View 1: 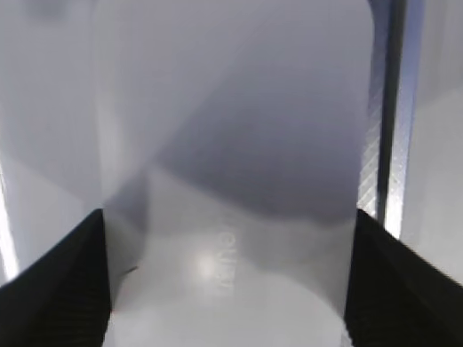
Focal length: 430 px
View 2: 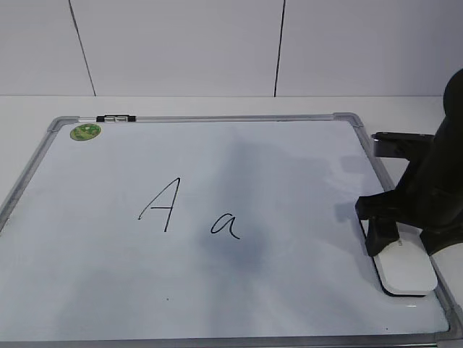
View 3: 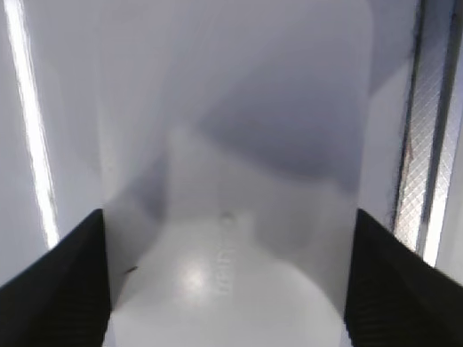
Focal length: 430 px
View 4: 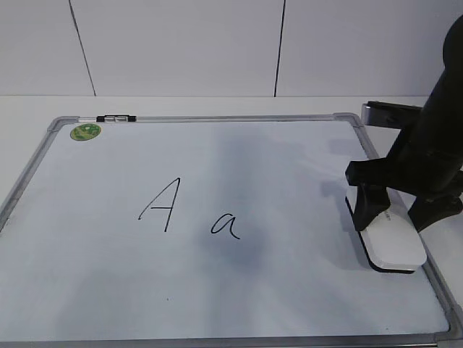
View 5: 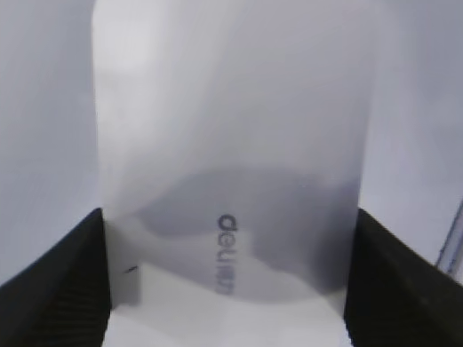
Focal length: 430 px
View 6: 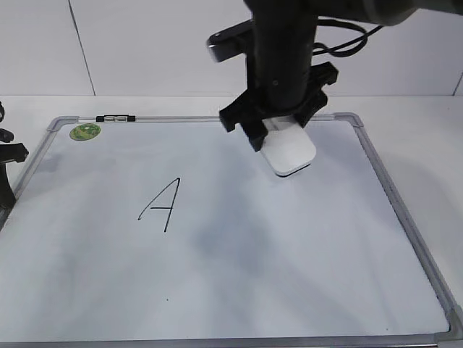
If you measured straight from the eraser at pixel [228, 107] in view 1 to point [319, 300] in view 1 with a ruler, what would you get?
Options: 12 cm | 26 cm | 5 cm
5 cm
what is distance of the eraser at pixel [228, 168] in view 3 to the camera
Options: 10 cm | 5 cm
10 cm
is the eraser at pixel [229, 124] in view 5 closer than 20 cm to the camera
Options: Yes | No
Yes
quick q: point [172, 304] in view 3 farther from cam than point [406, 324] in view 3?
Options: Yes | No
Yes
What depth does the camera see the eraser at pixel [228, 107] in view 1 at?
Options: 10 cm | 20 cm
10 cm
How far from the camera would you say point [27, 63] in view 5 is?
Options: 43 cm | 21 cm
21 cm
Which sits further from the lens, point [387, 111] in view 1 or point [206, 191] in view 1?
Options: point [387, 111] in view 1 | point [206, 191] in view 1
point [387, 111] in view 1
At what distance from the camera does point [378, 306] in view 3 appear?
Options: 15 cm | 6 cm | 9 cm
9 cm
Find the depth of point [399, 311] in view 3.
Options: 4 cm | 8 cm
8 cm
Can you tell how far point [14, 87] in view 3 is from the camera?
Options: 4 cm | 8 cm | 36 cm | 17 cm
17 cm
